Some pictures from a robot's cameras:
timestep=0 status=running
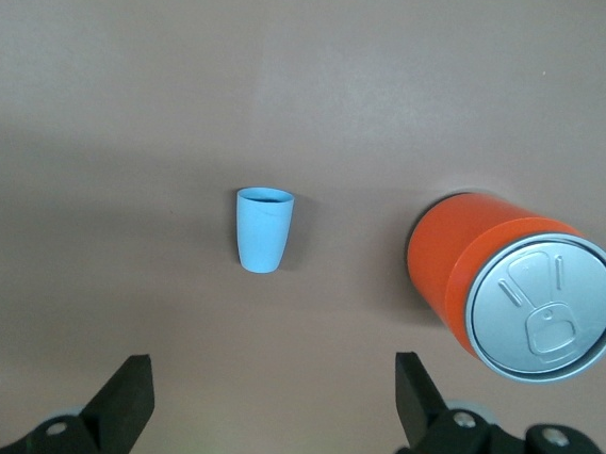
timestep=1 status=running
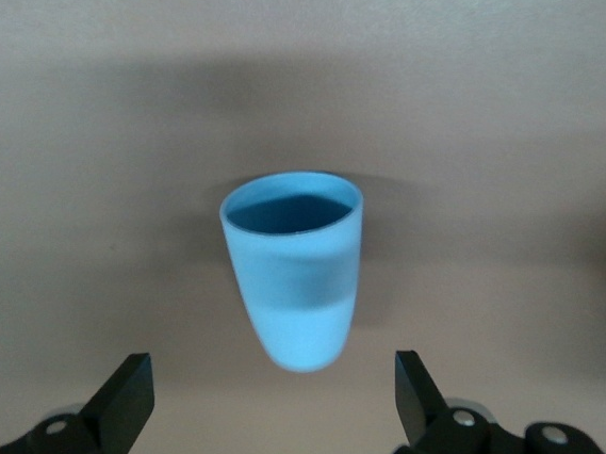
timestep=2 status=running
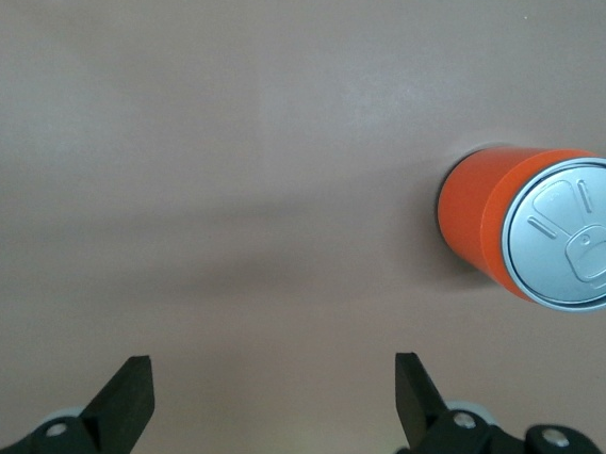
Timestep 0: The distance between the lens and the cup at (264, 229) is fifty-four centimetres.
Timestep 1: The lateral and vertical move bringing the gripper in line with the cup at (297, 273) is one centimetre to the right and two centimetres up.
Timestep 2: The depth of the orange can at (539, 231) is forty-two centimetres.
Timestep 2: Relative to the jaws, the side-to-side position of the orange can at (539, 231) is twenty-six centimetres to the right.
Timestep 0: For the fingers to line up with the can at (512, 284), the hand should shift twenty-two centimetres to the right.
